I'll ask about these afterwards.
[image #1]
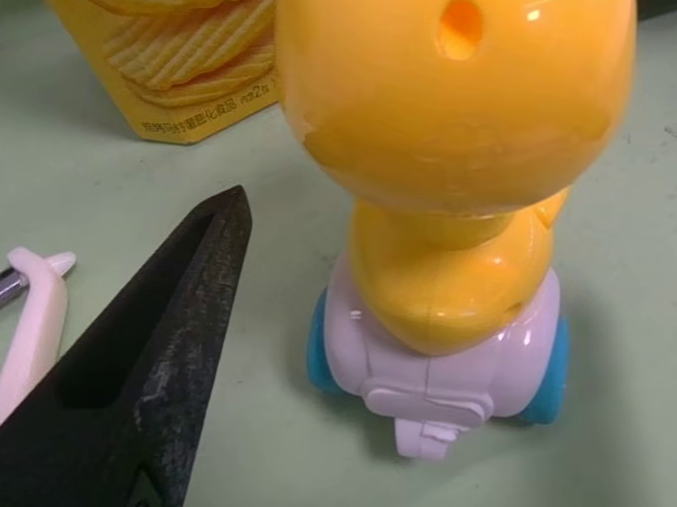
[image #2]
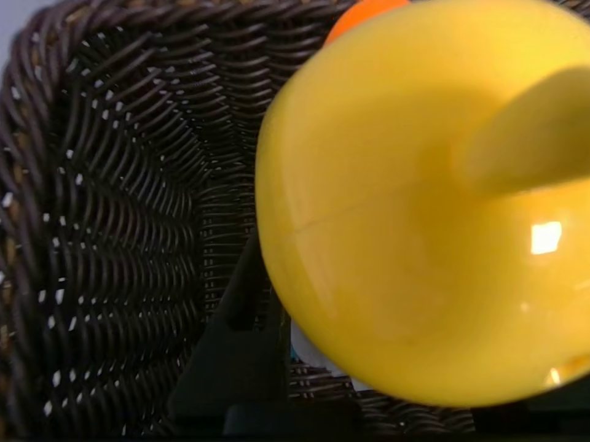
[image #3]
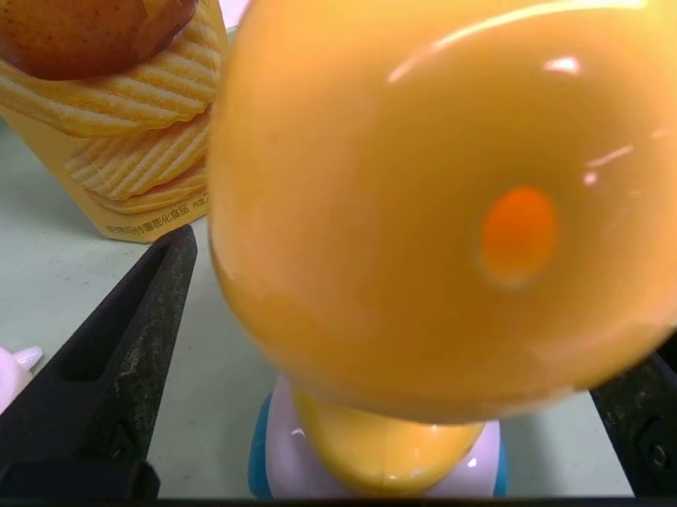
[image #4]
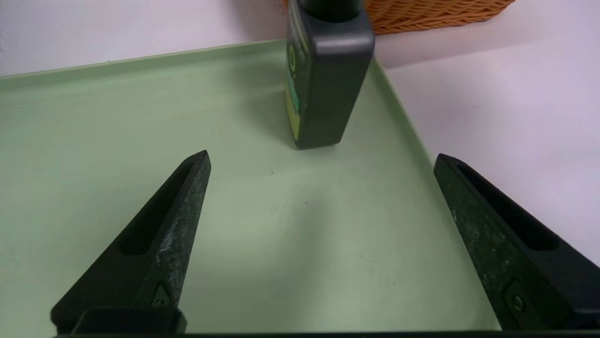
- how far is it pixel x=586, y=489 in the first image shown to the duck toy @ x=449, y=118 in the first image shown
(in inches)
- Looks like 4.2 inches.
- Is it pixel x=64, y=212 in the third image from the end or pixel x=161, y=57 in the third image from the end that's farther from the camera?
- My answer is pixel x=161, y=57 in the third image from the end.
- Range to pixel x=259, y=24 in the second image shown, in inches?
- Around 5.8 inches.
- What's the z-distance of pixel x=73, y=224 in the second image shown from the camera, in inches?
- 5.4 inches or so.
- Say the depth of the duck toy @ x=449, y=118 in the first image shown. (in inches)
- Approximately 2.7 inches.
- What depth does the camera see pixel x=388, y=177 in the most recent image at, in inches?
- Roughly 9.1 inches.
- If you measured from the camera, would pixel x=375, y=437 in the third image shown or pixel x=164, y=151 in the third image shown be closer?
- Looks like pixel x=375, y=437 in the third image shown.
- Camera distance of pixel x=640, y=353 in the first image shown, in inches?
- It's roughly 6.0 inches from the lens.
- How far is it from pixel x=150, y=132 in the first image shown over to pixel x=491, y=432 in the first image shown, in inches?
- Roughly 5.2 inches.
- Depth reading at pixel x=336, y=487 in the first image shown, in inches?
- 5.9 inches.
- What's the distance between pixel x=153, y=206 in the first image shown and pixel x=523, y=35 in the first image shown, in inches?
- Straight line: 5.9 inches.
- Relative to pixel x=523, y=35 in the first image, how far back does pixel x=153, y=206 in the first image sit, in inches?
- The gap is 5.2 inches.
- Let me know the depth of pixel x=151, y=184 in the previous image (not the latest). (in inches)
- 5.4 inches.
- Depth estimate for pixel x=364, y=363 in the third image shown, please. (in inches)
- Somewhere near 2.5 inches.
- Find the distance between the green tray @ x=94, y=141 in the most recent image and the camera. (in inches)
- 8.8 inches, roughly.
